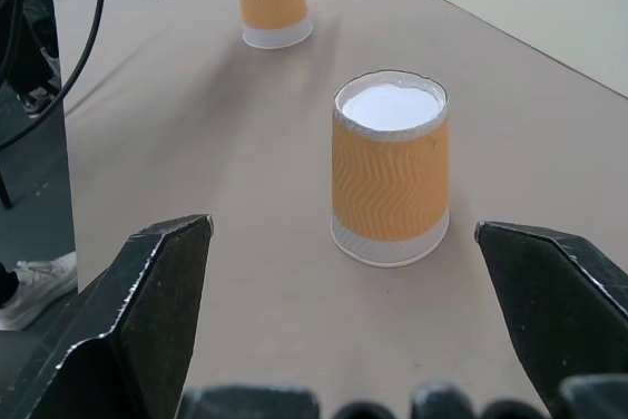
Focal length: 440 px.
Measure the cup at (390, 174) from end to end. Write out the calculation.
True span ≈ 10.9 cm
Endpoints: (390, 70), (390, 266)
Span in the image = 266 - 70 = 196 px
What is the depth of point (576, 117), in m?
0.332
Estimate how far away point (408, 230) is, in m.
0.236
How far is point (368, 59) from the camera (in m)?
0.419
